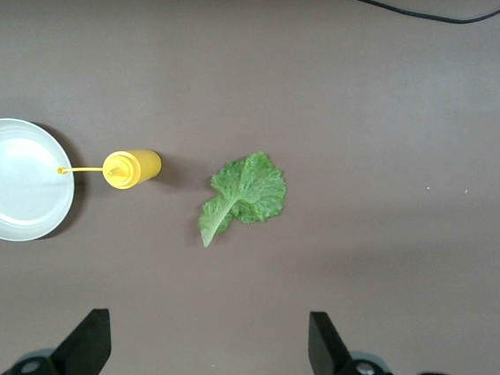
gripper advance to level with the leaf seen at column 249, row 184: 0.393m.
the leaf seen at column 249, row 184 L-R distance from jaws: 0.037m to the right.
